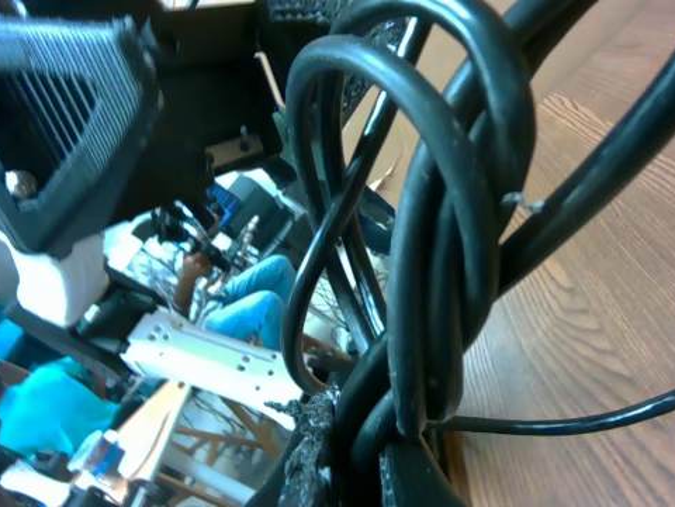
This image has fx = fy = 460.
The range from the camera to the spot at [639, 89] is 59.7 centimetres.
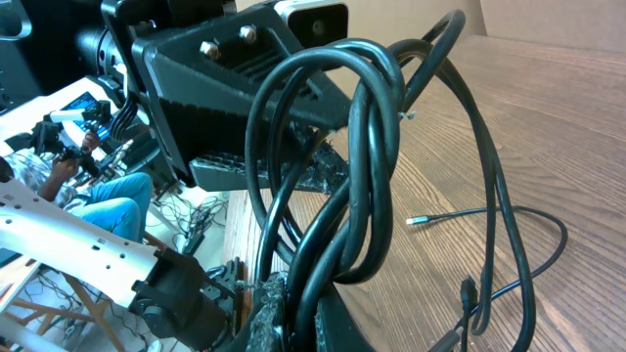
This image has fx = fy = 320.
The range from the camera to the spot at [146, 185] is 197.2 centimetres.
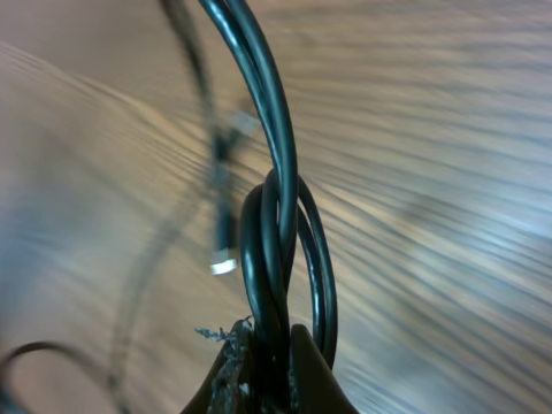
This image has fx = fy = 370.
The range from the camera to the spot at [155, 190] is 29.5 centimetres.
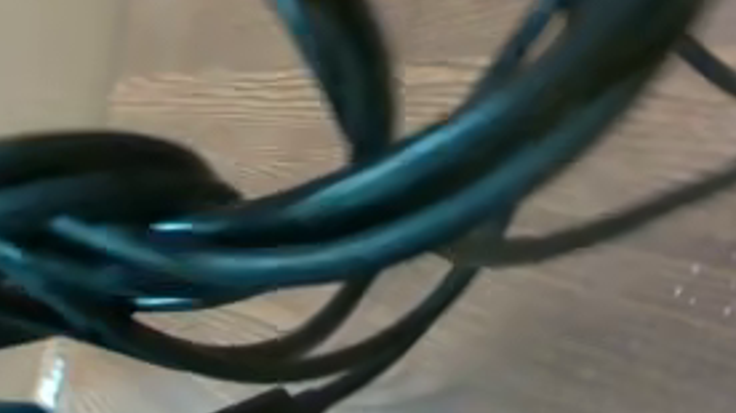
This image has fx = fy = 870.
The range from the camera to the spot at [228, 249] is 8.3 centimetres.
